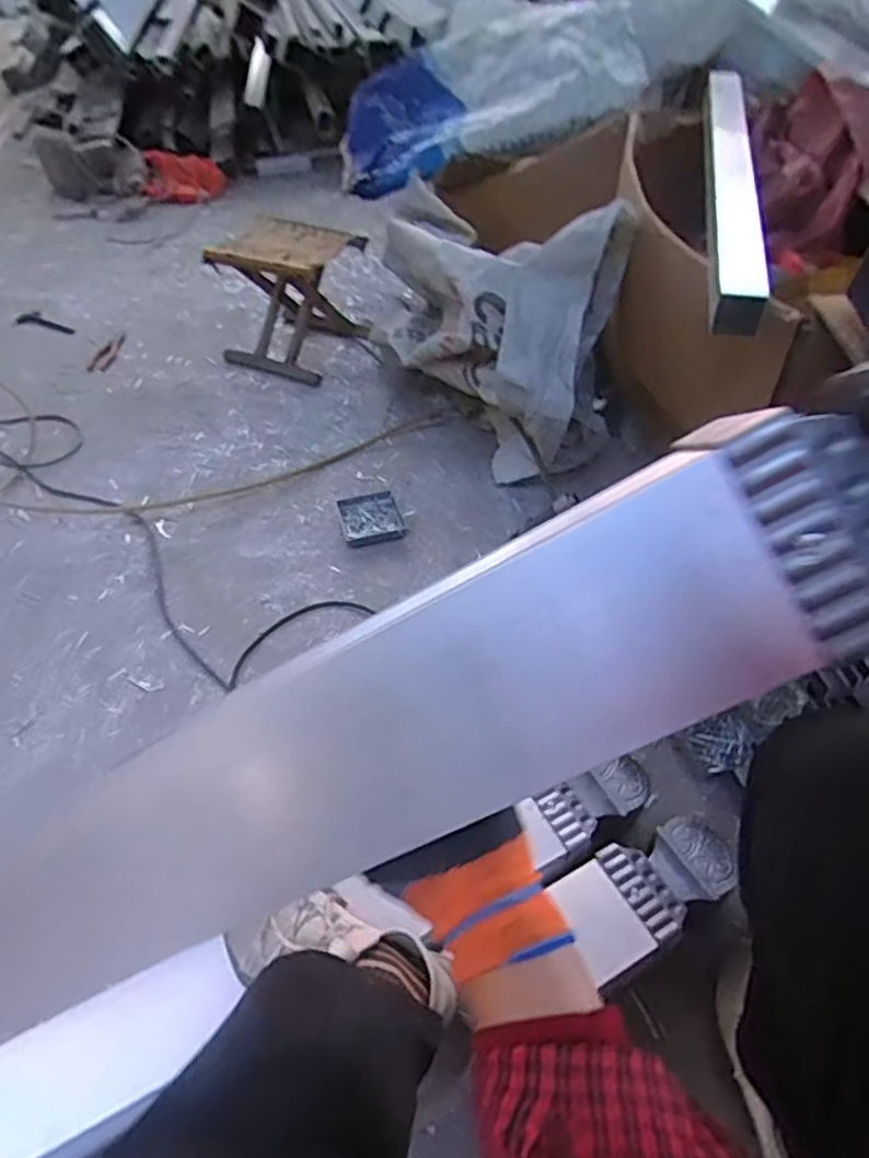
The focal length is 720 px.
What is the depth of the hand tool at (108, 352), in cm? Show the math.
Opposite edges: (124, 332), (90, 373)
True size across the view ~ 12.9 cm
Size in pixels = sqrt((124 - 90)**2 + (373 - 332)**2) = 53 px
Depth = focal length * true size / size in pixels = 720 * 12.9 / 53 = 175.2 cm
